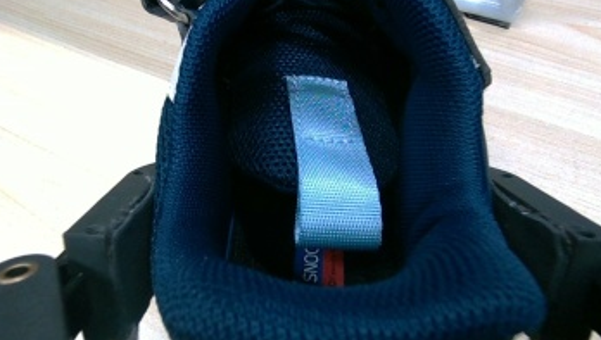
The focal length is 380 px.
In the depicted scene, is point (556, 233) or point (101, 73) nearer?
point (556, 233)

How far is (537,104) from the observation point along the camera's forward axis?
0.18 metres

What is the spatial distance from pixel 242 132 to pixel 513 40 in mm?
179

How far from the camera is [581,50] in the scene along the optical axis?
0.628ft

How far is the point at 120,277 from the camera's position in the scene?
0.06 metres

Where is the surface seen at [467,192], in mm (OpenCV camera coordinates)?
(30, 4, 70)

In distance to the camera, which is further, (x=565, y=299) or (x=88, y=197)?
(x=88, y=197)

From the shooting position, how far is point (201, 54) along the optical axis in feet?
0.23

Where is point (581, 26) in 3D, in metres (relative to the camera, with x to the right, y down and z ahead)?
(0.146, -0.075, 0.200)

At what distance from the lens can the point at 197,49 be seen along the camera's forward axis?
0.07 meters

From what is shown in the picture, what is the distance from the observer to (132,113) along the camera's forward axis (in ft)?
0.60

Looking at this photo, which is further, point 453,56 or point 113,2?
point 113,2

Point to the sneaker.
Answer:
(341, 178)

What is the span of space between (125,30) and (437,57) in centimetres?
20.2

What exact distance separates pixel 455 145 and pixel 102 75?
0.19 m

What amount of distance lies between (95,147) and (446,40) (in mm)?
163

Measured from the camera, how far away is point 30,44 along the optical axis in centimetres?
21.1

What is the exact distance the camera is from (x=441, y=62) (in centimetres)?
7.0
